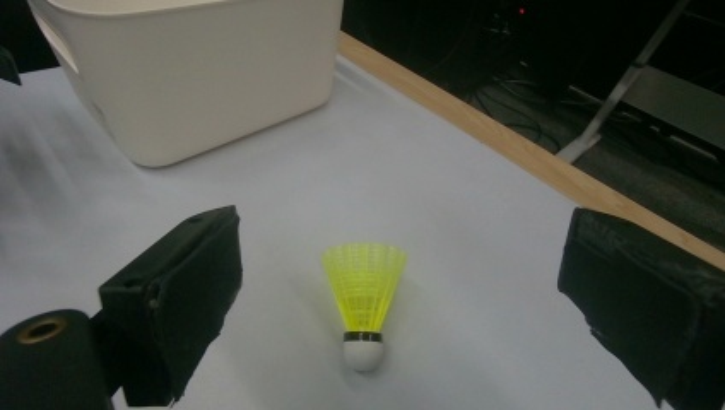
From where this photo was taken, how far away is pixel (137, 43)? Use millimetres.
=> 264 mm
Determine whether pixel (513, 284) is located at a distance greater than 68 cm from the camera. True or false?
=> false
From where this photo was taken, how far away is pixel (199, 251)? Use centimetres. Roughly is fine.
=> 7 cm
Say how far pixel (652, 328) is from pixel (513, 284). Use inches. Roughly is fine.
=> 11 in
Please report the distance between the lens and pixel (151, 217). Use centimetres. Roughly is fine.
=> 31 cm
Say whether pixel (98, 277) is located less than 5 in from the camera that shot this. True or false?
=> false
